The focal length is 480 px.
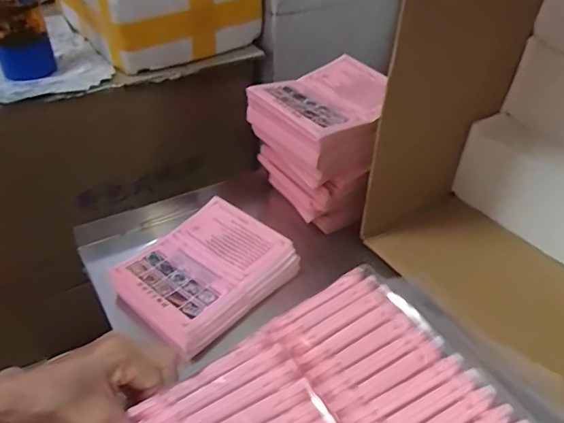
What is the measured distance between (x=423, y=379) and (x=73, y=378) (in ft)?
0.86

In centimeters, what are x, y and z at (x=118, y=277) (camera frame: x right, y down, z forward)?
(-17.3, 6.9, 50.5)

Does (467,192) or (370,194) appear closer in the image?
(370,194)

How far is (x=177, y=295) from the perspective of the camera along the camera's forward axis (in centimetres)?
49.3

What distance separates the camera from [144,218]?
1.950ft

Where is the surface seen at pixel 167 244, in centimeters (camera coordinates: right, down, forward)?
(-13.2, 3.8, 55.1)

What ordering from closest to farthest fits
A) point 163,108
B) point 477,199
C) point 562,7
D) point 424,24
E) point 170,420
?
1. point 170,420
2. point 424,24
3. point 562,7
4. point 477,199
5. point 163,108

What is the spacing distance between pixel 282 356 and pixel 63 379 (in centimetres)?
16.1

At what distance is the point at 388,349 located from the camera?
0.39 m

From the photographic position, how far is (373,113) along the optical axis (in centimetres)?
54.3

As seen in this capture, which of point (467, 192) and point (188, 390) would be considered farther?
point (467, 192)

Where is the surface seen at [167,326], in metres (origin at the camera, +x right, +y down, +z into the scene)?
(-0.111, 0.111, 0.462)

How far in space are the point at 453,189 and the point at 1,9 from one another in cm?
70.1

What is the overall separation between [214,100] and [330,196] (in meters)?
0.34

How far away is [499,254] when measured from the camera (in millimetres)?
583

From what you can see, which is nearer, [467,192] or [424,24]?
[424,24]

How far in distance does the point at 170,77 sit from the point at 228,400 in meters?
0.56

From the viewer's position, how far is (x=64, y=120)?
0.72 metres

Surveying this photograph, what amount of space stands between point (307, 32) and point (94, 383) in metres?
0.70

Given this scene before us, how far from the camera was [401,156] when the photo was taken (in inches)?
21.53

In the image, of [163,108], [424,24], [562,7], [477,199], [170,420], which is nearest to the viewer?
[170,420]

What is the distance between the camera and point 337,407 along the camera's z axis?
35.2 cm

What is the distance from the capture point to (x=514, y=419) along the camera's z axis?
353 millimetres
